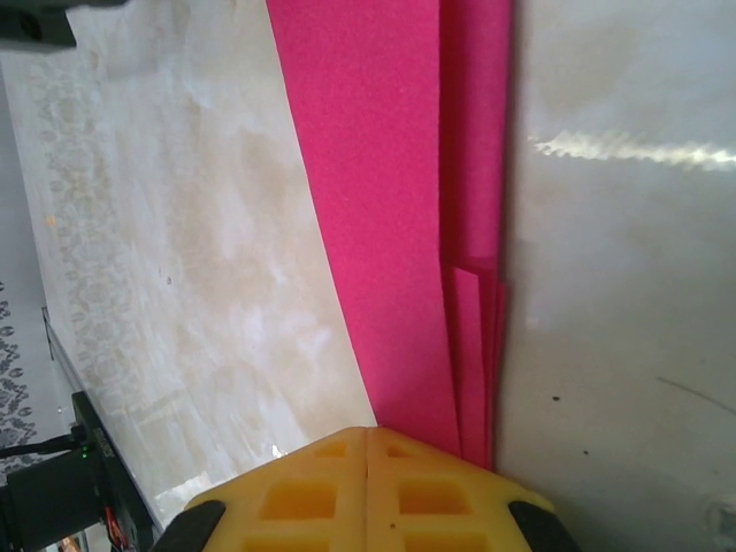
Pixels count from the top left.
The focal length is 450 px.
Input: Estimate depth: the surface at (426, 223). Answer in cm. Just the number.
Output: 6.9
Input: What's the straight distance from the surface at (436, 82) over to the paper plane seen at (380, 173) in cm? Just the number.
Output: 1.7
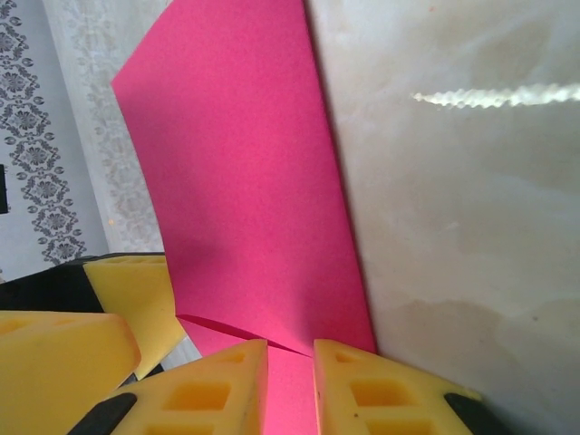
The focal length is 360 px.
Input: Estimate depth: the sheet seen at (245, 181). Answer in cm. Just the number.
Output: 10.0
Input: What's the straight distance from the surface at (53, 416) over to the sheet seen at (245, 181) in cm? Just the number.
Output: 7.1
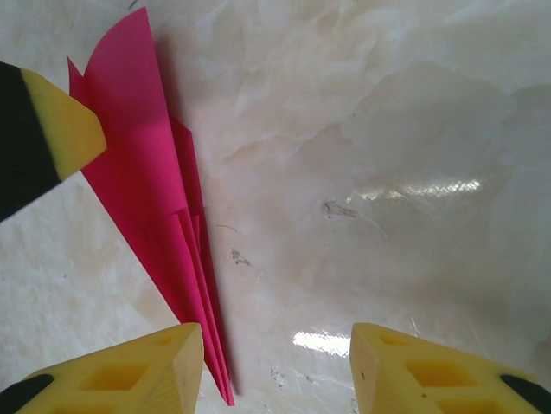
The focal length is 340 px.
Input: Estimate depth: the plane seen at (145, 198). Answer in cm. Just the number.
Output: 17.1
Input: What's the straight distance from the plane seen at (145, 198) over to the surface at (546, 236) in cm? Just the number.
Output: 16.1
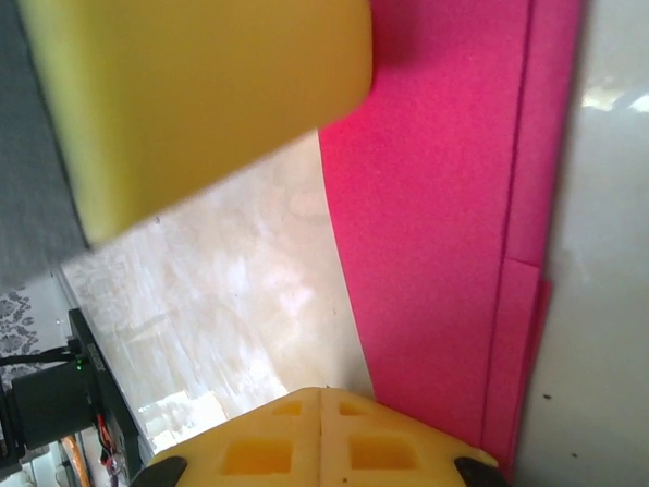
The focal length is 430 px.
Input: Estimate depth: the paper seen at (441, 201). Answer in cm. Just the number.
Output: 6.1
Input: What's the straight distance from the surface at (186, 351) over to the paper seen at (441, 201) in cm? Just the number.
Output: 14.6
